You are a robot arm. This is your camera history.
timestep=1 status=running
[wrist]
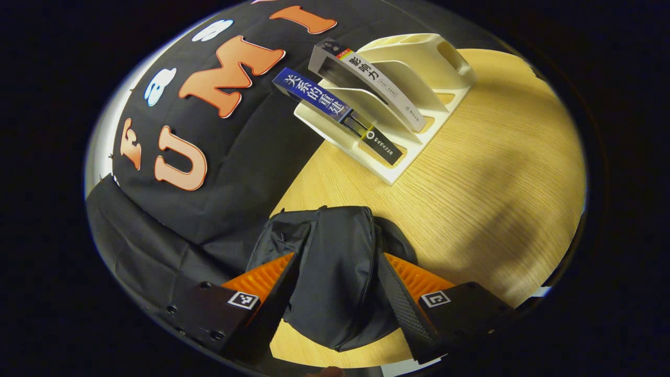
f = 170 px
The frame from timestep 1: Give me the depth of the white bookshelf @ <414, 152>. Around 25.4 centimetres
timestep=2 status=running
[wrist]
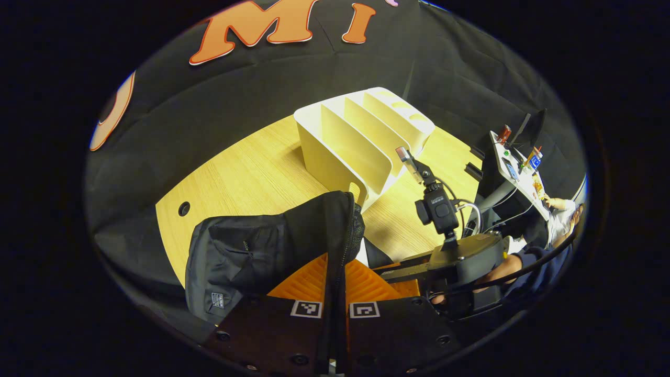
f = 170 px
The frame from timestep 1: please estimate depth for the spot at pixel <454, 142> Around 20.3 centimetres
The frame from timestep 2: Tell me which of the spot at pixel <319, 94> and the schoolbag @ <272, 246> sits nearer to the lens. The schoolbag @ <272, 246>
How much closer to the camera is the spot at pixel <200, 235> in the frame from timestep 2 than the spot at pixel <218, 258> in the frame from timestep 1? 55.7 centimetres
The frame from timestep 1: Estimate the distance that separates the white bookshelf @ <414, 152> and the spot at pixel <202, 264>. Around 117.2 centimetres
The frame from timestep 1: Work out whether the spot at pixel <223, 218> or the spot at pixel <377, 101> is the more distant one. The spot at pixel <223, 218>
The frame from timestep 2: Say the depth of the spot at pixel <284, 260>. Around 28.5 centimetres
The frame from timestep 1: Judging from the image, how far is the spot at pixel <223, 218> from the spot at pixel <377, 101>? Around 89.9 centimetres
